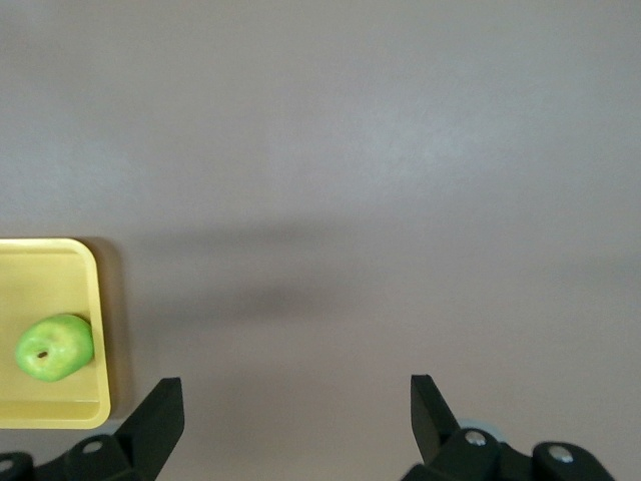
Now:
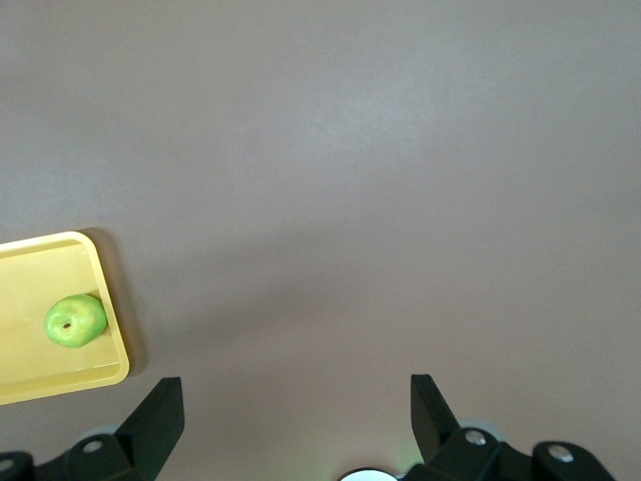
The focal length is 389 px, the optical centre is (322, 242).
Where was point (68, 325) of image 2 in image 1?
[44, 354]
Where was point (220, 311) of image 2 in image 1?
[231, 360]
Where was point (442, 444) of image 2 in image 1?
on the gripper
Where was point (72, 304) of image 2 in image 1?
[54, 329]
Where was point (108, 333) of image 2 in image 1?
[92, 364]
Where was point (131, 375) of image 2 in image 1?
[112, 418]
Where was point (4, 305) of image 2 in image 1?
out of view
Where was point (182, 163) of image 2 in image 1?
[216, 178]
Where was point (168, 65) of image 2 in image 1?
[220, 58]
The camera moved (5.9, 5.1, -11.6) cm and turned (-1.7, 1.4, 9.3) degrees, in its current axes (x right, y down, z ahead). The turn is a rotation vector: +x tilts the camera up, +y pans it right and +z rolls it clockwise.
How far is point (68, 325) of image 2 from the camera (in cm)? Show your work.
Same point in image 1: (44, 354)
Lens distortion: small
With the camera's turn undone = (44, 354) rotated by (1.7, -1.4, -9.3) degrees = (53, 388)
Shift in y = 388 - 325 = 63 px
Pixels from centre = 388 - 242 = 146 px
Depth = (focal length * move down - pixels from centre * move ahead) / shift = (389 * 5.1 - 146 * (-11.6)) / 63 = (1983.9 - (-1693.6)) / 63 = 3677.5 / 63 = 58.4 cm
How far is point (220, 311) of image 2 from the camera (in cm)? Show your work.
Same point in image 1: (231, 360)
Lens distortion: small
With the camera's turn undone = (231, 360) rotated by (1.7, -1.4, -9.3) degrees = (241, 362)
Shift in y = 362 - 311 = 51 px
Pixels from centre = 362 - 242 = 120 px
Depth = (focal length * move down - pixels from centre * move ahead) / shift = (389 * 5.1 - 120 * (-11.6)) / 51 = (1983.9 - (-1392)) / 51 = 3375.9 / 51 = 66.2 cm
